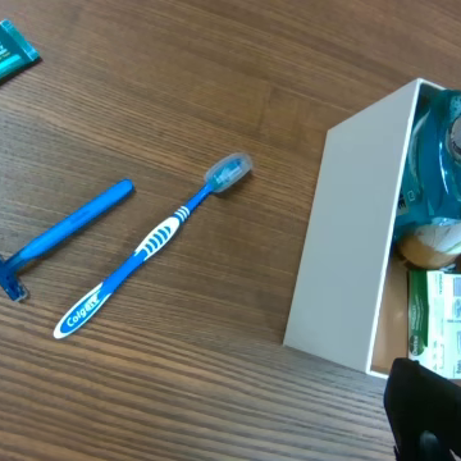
What's the along-axis gap between the gripper tips and the teal toothpaste tube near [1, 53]?
(a) 12.5 centimeters
(b) 24.1 centimeters
(b)
In this wrist-cam shot, is the blue-and-white toothbrush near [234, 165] right of the fingers?
(a) Yes
(b) No
(a)
Which way is the teal toothpaste tube from the gripper, left or right?
(a) right
(b) left
(b)
